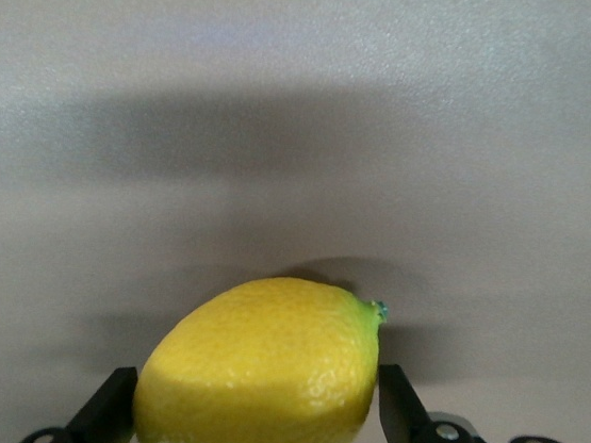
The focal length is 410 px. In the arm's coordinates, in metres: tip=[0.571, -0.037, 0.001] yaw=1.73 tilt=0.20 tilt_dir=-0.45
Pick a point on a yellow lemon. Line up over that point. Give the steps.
Yellow lemon: pixel (264, 374)
Spot straight below the gripper: (260, 368)
Gap right in the image ≈ 0.009 m
Gap up in the image ≈ 0.033 m
Image right, in the arm's axes = (cos(yaw), sin(yaw)) = (cos(1.73), sin(1.73)) = (-0.159, 0.987)
Image up, in the arm's axes = (-sin(yaw), cos(yaw)) = (-0.987, -0.159)
Move = gap right × image right + gap up × image up = 0.009 × (-0.159, 0.987) + 0.033 × (-0.987, -0.159) = (-0.034, 0.004) m
Goal = tip + move = (0.571, -0.037) + (-0.034, 0.004) = (0.537, -0.033) m
Length of the move = √((-0.034)² + 0.004²) = 0.034 m
Lined up before the move (within 0.02 m)? 0.034 ≥ 0.02, so no
